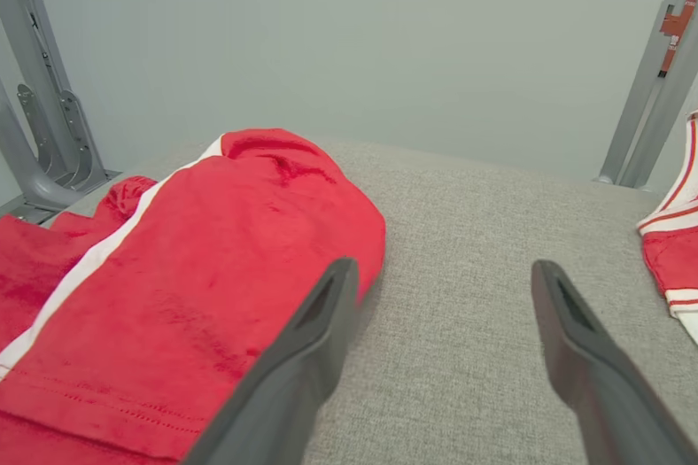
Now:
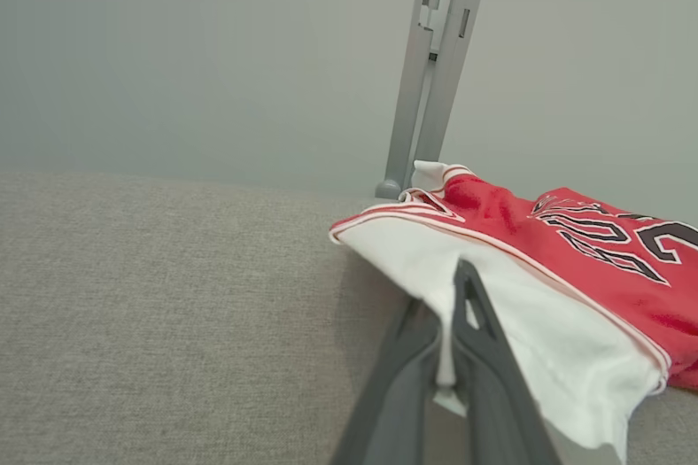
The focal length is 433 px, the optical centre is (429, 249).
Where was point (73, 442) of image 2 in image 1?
[484, 312]
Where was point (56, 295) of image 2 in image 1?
[438, 225]
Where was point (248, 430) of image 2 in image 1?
hidden
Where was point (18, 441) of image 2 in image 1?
[451, 305]
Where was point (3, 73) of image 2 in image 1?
[318, 73]
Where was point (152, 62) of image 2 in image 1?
[425, 65]
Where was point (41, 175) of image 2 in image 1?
[385, 147]
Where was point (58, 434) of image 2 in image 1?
[473, 306]
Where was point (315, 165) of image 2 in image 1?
[540, 156]
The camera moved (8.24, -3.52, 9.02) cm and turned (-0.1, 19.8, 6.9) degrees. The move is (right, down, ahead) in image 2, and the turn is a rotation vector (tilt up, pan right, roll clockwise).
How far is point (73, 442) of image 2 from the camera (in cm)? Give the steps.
Same point in image 1: (484, 312)
Lens distortion: too large to triangulate
Depth by eye ≈ 15.6 cm
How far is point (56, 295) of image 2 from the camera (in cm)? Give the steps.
Same point in image 1: (438, 225)
Lens distortion: too large to triangulate
Depth by eye ≈ 20.9 cm
